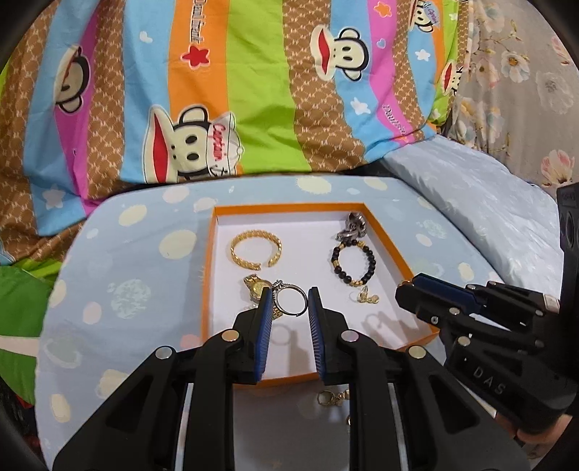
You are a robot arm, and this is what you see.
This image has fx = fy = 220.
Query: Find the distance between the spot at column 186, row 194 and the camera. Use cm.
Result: 33.3 centimetres
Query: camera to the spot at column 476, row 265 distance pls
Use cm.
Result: 26.9 centimetres
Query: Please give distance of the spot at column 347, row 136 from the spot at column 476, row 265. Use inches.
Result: 15.4 inches
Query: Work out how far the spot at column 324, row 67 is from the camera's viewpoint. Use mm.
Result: 465 millimetres
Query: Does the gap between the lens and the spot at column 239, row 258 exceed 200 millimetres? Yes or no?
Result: Yes
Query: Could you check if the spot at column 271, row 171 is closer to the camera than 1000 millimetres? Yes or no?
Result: Yes
